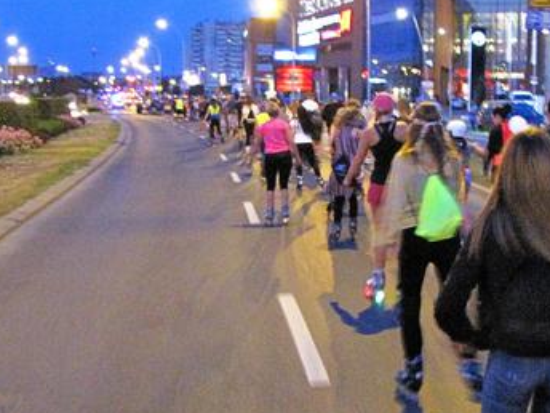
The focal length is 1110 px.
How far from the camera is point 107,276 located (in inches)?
476

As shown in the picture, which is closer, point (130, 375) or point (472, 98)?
point (130, 375)

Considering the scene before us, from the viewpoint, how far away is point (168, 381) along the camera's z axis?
7.56 metres

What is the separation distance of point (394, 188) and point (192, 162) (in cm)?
2501

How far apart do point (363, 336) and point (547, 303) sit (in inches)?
198

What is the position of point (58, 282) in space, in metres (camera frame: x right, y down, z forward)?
(-2.29, 0.80, 11.71)

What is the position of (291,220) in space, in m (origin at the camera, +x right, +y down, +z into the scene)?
(0.26, 0.21, 17.17)

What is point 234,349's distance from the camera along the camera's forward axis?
8.52 m

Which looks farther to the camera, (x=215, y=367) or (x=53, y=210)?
(x=53, y=210)

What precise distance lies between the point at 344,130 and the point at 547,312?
34.8 feet

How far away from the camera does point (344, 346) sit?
8611 millimetres

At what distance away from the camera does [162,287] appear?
11.3m

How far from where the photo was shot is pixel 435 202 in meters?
6.98

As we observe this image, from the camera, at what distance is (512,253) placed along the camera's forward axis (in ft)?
13.1

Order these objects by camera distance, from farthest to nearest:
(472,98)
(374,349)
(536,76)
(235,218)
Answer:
(536,76) > (472,98) > (235,218) > (374,349)

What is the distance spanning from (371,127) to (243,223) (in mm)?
6097

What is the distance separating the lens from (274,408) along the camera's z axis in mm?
6868

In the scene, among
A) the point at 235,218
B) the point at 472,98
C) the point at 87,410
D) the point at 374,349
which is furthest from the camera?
the point at 472,98

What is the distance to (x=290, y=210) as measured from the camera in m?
18.2

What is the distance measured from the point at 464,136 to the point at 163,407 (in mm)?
8668

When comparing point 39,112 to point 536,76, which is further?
point 536,76

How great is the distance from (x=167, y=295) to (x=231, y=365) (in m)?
2.97

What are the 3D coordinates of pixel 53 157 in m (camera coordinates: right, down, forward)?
(-6.79, -1.49, 34.25)
